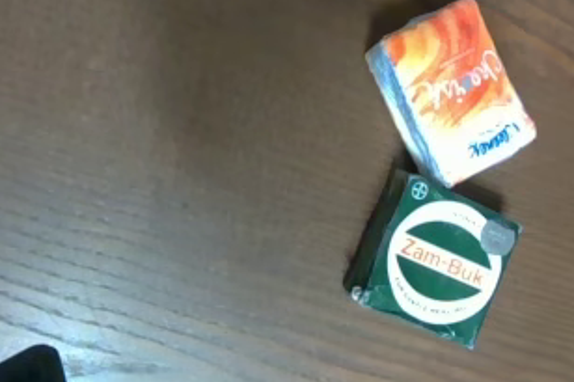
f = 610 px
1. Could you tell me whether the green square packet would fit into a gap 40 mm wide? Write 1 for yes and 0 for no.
0
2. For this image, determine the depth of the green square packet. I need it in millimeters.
Judging by eye, the green square packet is 269 mm from the camera.
